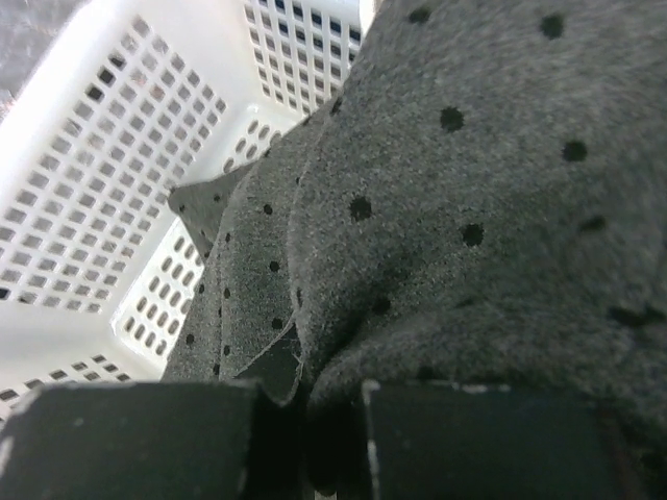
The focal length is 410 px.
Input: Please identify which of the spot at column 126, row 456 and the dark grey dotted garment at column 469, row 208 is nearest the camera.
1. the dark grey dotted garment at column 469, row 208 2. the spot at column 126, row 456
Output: 2.
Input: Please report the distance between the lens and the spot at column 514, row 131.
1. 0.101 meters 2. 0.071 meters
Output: 2.
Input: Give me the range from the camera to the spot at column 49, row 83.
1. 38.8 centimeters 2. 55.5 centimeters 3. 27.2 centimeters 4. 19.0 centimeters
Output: 4.
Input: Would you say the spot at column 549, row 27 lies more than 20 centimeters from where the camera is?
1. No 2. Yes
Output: 1.
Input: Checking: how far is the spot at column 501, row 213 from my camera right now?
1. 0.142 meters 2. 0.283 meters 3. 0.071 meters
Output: 3.
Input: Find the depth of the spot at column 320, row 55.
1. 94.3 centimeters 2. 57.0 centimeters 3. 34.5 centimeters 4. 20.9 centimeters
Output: 4.
